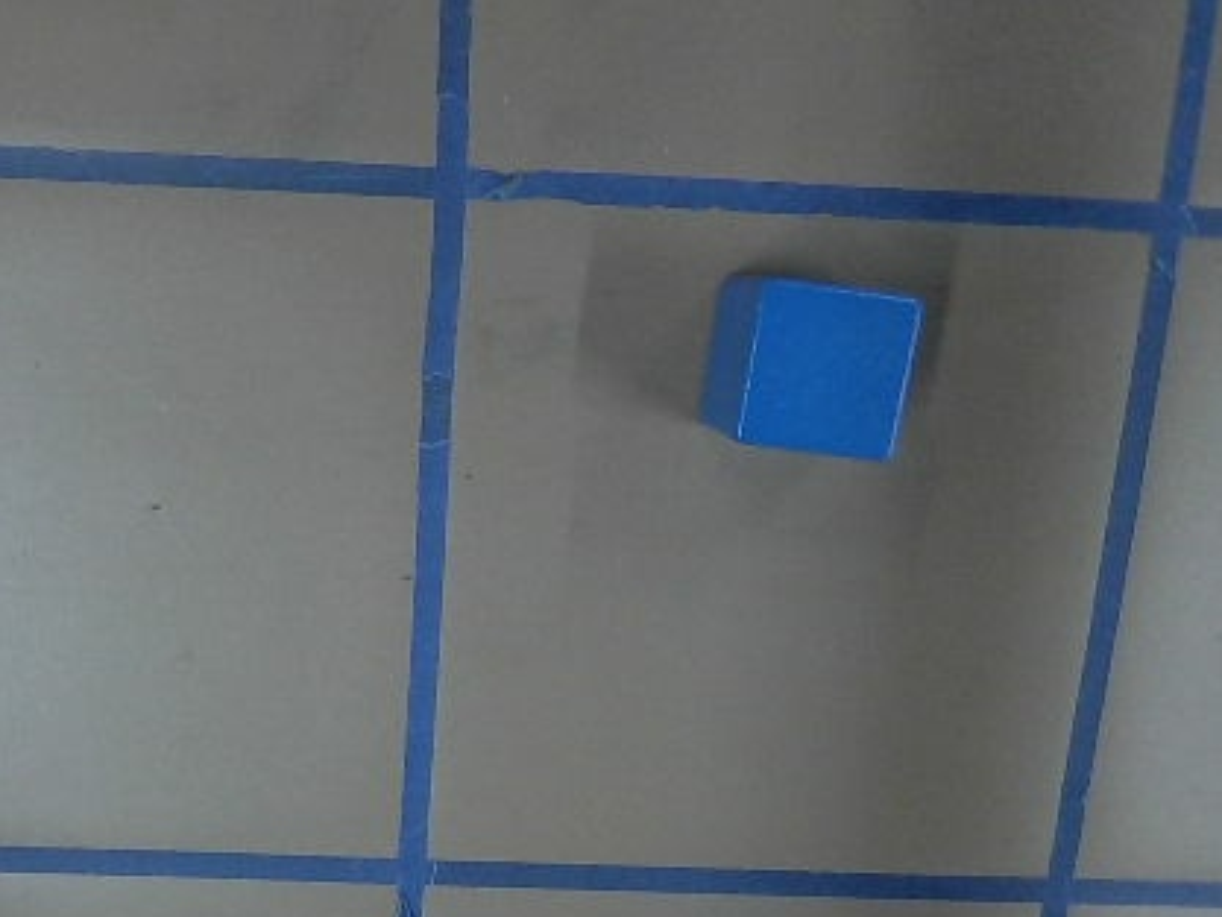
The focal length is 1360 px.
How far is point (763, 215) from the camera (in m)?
0.445
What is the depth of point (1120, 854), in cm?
50.1
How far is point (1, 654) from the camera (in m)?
0.471
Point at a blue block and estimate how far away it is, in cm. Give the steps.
Pixel: (810, 358)
Edge pixels: (713, 352), (907, 380)
Apparent span = √((907 - 713)² + (380 - 352)²) = 196 px
Real span ≈ 6.0 cm
Depth = focal length × real span / apparent span = 1360 × 6.0 / 196 = 41.6 cm
